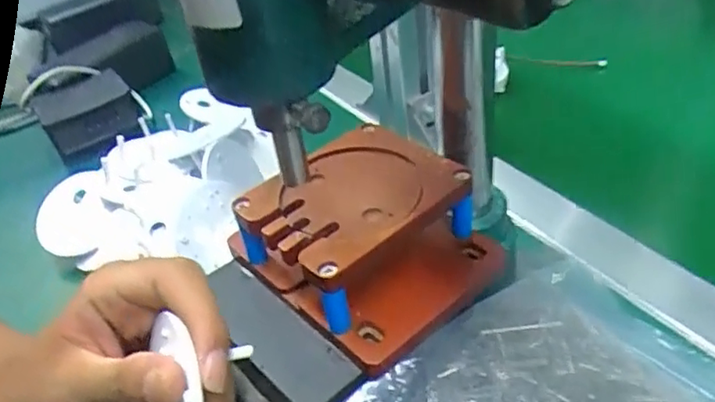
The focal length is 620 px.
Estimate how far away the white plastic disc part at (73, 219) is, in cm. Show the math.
Endpoints: (72, 175), (72, 257)
Actual span: about 5.7 cm
Span in the image = 257 - 175 = 82 px
Depth = focal length * actual span / span in the image = 620 * 5.7 / 82 = 43.1 cm
